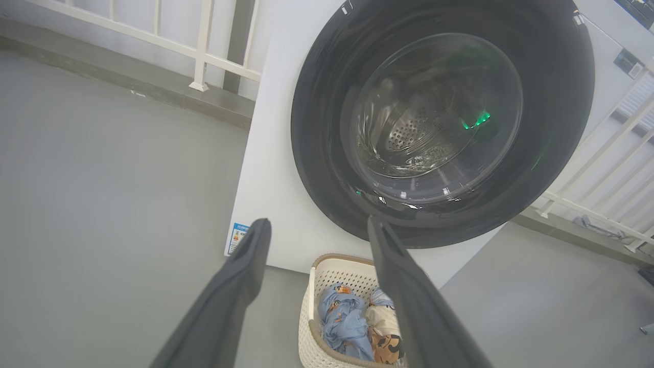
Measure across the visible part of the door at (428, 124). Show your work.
True span ≈ 46.7 cm
Edge pixels: (290, 124), (585, 124)
Apparent span = 585 - 290 = 295 px
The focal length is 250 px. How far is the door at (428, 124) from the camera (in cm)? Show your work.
Distance from the camera = focal length · true span / apparent span = 250 · 46.7 / 295 = 39.6 cm
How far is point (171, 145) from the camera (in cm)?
86.7
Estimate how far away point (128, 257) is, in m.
0.512
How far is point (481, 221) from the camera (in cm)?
48.8
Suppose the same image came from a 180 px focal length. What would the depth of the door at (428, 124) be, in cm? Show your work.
Distance from the camera = focal length · true span / apparent span = 180 · 46.7 / 295 = 28.5 cm
